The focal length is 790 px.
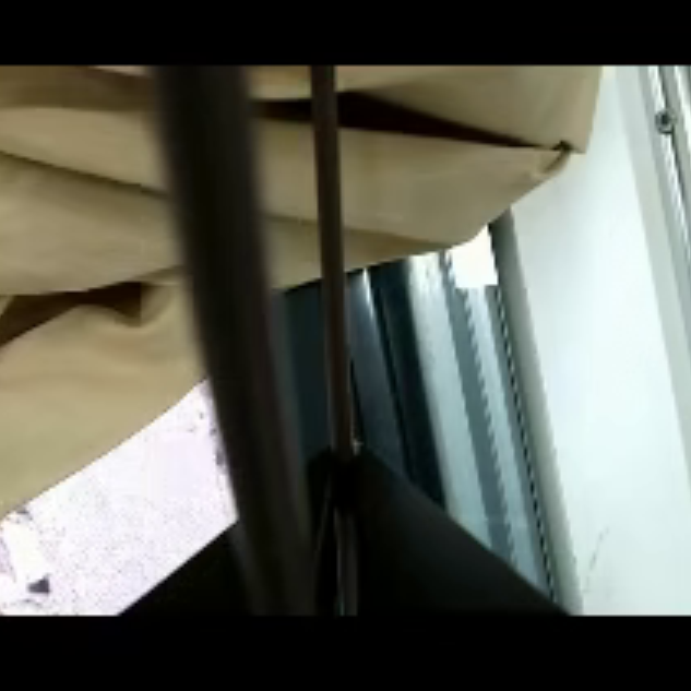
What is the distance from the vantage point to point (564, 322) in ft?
0.974

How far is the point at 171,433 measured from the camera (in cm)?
24.0

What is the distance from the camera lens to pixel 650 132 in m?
0.318

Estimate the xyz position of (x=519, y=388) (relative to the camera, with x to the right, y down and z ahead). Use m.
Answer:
(0.063, 0.016, 0.288)

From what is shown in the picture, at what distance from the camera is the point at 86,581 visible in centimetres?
23.0

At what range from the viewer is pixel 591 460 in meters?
0.299

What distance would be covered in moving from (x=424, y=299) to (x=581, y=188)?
8.1cm

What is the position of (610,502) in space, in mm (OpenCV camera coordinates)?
(101, 60, 301)

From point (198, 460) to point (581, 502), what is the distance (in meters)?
0.146

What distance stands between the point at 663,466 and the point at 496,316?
9.4 centimetres

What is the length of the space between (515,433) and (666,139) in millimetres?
138

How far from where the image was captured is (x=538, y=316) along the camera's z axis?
0.960ft

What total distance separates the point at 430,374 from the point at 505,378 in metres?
0.030

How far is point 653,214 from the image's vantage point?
1.037 feet

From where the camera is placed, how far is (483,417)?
0.927 ft

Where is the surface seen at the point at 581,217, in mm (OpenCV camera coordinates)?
(90, -49, 303)

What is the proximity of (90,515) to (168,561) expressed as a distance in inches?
1.11

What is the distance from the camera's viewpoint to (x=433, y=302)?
10.91 inches
